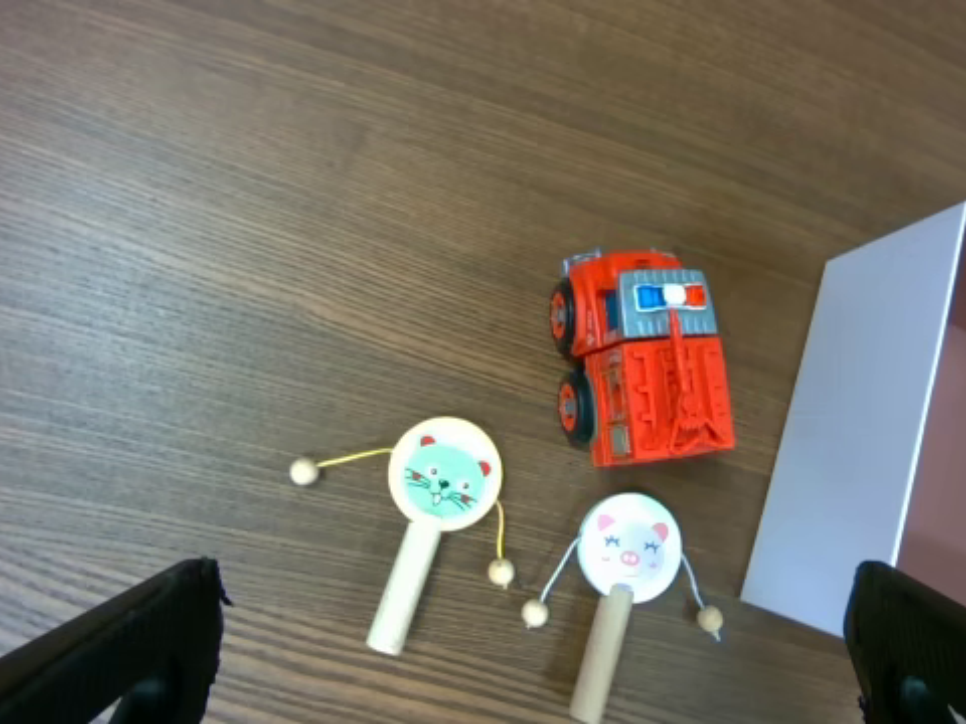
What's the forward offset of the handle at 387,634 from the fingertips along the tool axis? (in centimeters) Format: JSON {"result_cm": 11.8}
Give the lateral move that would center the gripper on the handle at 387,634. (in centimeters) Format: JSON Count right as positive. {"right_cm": -6.1}
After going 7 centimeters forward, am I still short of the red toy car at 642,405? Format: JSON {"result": true}
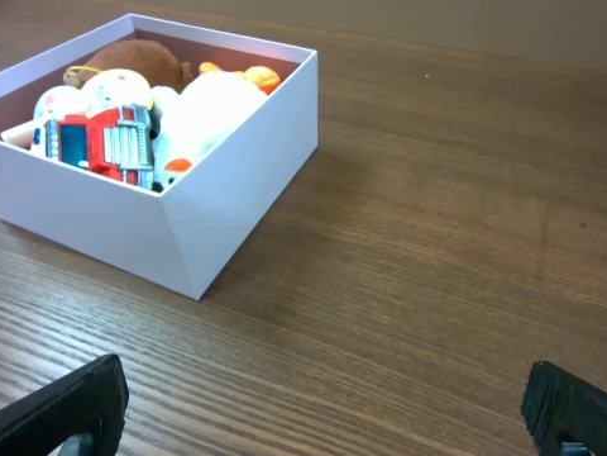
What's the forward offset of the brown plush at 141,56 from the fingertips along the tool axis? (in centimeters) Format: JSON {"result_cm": 28.5}
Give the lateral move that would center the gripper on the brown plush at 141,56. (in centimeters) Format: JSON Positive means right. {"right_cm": -15.8}
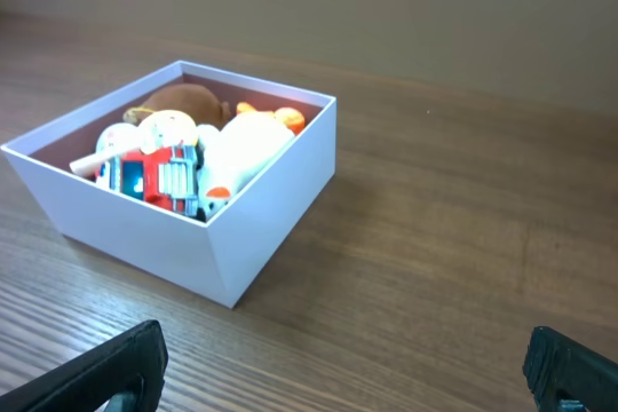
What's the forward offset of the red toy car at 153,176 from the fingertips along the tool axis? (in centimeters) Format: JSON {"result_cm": 18.0}
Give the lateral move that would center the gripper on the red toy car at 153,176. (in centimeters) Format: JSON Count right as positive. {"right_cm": -14.6}
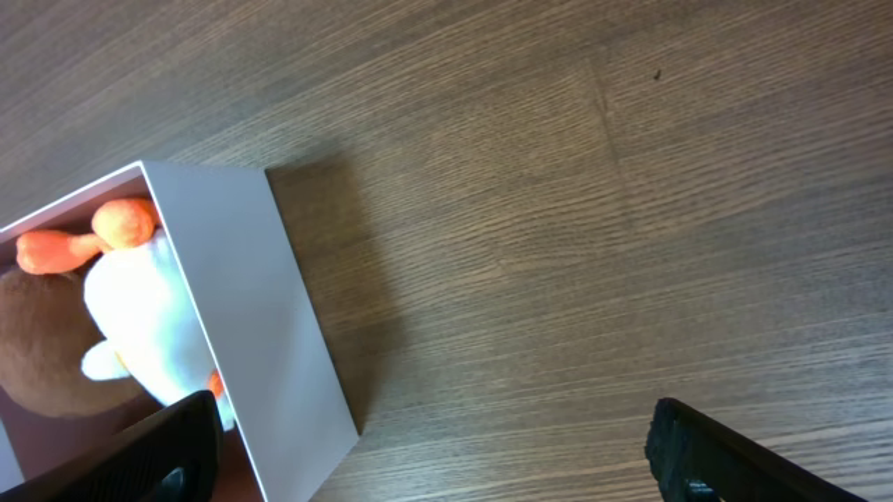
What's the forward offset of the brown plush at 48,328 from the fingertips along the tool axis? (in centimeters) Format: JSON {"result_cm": 14.4}
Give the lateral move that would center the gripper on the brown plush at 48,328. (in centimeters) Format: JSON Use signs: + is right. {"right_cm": -23.0}
